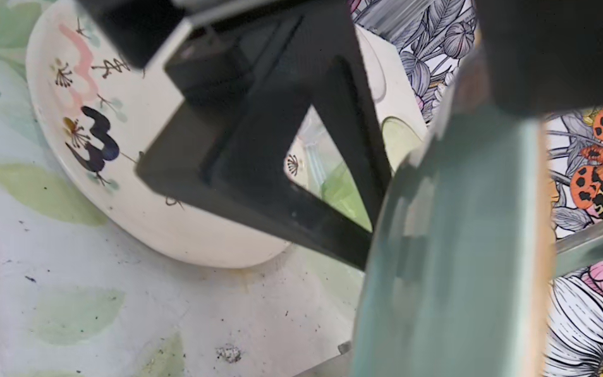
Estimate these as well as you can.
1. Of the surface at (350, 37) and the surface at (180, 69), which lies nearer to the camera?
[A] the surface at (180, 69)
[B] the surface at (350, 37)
[A]
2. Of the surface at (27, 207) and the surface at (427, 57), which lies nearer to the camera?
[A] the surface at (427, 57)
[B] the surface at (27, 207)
[B]
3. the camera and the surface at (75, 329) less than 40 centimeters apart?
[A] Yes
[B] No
[A]
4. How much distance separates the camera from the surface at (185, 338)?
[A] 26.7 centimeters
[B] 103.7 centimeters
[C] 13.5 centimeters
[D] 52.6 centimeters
[A]
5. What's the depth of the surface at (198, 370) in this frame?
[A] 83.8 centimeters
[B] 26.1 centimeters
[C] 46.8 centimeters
[B]
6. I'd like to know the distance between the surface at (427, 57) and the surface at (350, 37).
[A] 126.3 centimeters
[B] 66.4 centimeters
[B]
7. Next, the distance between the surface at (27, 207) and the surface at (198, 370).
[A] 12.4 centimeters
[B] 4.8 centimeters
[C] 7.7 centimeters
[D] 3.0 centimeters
[A]
